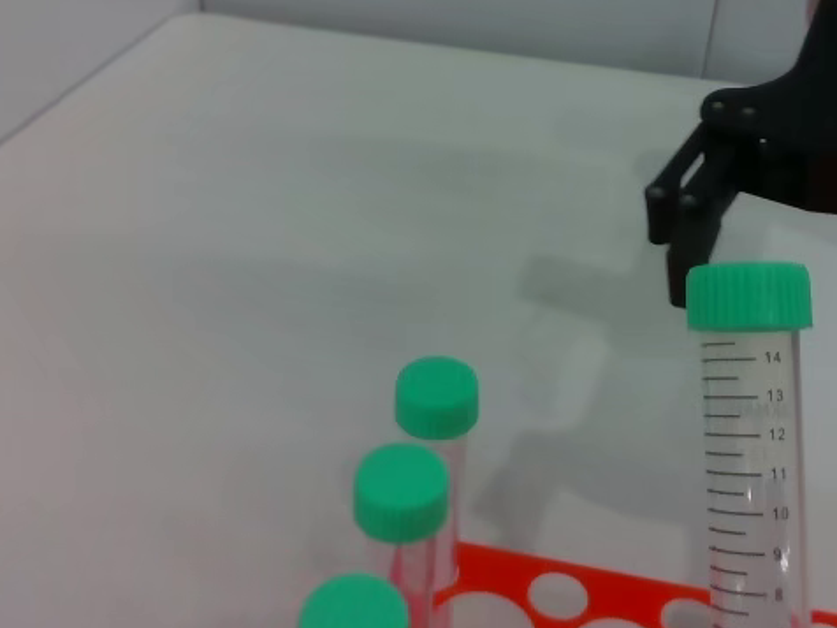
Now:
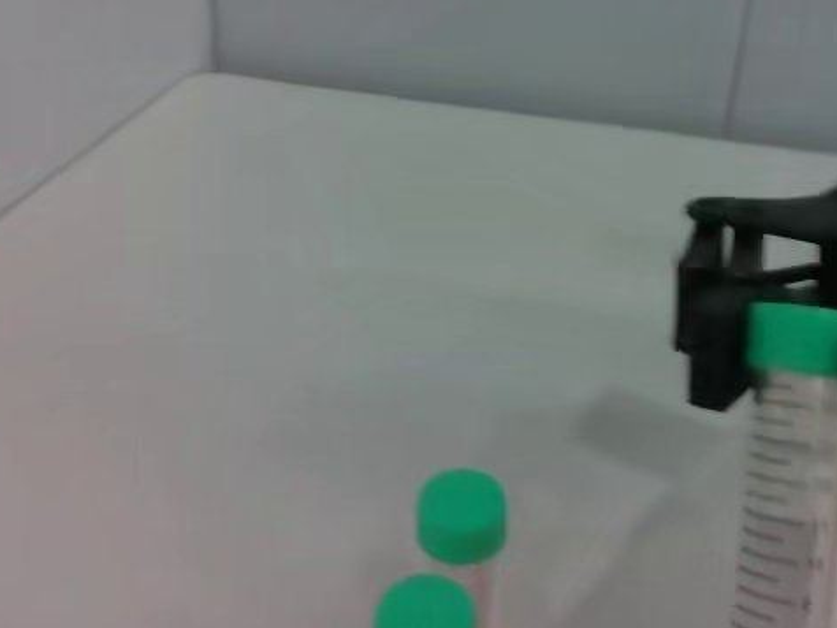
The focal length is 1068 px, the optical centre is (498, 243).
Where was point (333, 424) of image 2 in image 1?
[320, 342]
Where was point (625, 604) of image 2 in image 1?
[596, 503]
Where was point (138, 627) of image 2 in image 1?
[135, 521]
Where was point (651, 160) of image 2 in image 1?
[632, 100]
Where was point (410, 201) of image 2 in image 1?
[395, 136]
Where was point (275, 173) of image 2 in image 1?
[262, 109]
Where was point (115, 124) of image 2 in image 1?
[104, 60]
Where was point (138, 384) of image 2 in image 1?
[131, 304]
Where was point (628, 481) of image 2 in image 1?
[602, 394]
